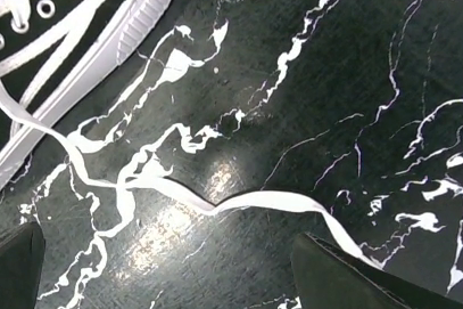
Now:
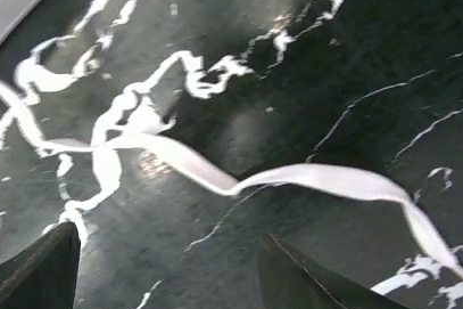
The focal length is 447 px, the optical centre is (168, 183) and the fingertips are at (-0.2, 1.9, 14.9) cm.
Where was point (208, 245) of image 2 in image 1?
[198, 257]
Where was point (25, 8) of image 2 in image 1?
[79, 98]
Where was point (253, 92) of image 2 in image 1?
[223, 148]
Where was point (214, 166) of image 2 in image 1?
[200, 196]
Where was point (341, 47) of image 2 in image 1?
[274, 118]
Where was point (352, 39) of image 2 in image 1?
[280, 113]
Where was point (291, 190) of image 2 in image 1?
[252, 212]
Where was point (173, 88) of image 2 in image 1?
[172, 147]
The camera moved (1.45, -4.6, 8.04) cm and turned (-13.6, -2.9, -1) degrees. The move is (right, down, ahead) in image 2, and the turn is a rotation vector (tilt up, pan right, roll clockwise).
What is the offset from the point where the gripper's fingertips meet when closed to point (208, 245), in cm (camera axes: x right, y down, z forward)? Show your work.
Match in image 1: (198, 257)
Lens distortion: small
With the camera's turn undone = (198, 257) rotated by (13.6, 2.9, 1) degrees = (220, 151)
Shift in y = 151 - 245 = -94 px
Pixels from centre = 151 - 183 = -32 px
Depth = (focal length · move down - pixels from centre · move ahead) / shift = (447 · (-4.6) - (-32) · 8.04) / (-94) = (-2056.2 - (-257.28)) / (-94) = -1798.92 / (-94) = 19.1 cm
Right of the camera = (x - centre x) · depth / focal length = (208 - 168) · 19.1 / 447 = 1.7 cm
Down from the camera = (y - centre y) · depth / focal length = (245 - 183) · 19.1 / 447 = 2.6 cm
Offset = (right, down, depth) - fingertips = (1.7, 2.6, 19.1) - (-0.2, 1.9, 14.9) = (1.9, 0.7, 4.2) cm
Between the fingers? no
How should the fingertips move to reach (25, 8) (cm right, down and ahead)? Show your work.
Match in image 1: (79, 98)
Lens distortion: small
With the camera's turn undone = (79, 98) rotated by (13.6, 2.9, 1) degrees = (99, -20)
Shift in x = 99 - 25 = 74 px
Pixels from centre = 99 - 168 = -69 px
Depth = (focal length · move right - pixels from centre · move ahead) / shift = (447 · 1.45 - (-69) · 8.04) / 74 = (648.15 - (-554.76)) / 74 = 1202.91 / 74 = 16.3 cm
Right of the camera = (x - centre x) · depth / focal length = (25 - 168) · 16.3 / 447 = -5.2 cm
Down from the camera = (y - centre y) · depth / focal length = (8 - 183) · 16.3 / 447 = -6.4 cm
Offset = (right, down, depth) - fingertips = (-5.2, -6.4, 16.3) - (-0.2, 1.9, 14.9) = (-5.0, -8.3, 1.4) cm
Between the fingers? no
